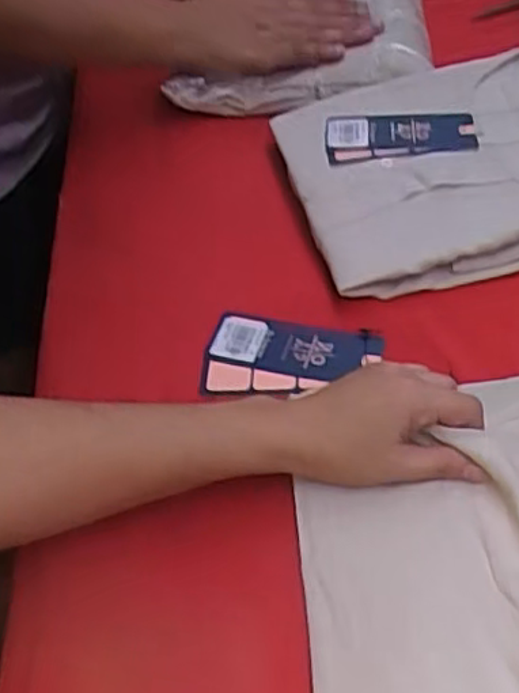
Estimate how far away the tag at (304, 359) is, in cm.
54.2
